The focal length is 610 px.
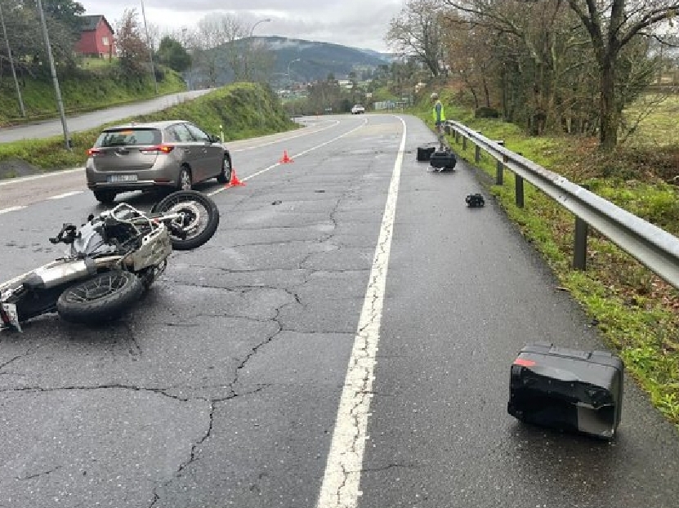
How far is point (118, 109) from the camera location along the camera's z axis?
134ft

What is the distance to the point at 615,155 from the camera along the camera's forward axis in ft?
43.8

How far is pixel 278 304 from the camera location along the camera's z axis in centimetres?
551

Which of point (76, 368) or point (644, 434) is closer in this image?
point (644, 434)

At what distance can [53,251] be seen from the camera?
26.5 feet

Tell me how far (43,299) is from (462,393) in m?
3.58

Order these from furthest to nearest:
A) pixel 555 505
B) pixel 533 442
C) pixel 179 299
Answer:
pixel 179 299
pixel 533 442
pixel 555 505

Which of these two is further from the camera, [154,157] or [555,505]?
[154,157]

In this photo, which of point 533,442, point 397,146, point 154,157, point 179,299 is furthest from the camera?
point 397,146

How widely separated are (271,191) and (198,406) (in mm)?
9584

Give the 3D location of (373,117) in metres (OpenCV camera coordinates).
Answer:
(4.07, -16.65, 73.88)

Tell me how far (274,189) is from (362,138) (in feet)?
62.1

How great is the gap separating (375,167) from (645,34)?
7.23 metres

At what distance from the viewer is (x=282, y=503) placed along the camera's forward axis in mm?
2726

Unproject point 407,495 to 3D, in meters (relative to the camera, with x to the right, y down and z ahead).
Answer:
(0.31, 1.09, 2.74)

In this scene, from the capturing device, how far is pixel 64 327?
16.6 feet

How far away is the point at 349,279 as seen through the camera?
6177 mm

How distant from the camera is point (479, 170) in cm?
1462

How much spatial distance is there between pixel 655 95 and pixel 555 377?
13908mm

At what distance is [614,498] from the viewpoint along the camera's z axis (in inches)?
105

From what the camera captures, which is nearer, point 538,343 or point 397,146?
point 538,343

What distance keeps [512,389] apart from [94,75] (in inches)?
2058

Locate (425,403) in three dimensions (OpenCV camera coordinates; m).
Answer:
(0.50, 0.88, 3.57)
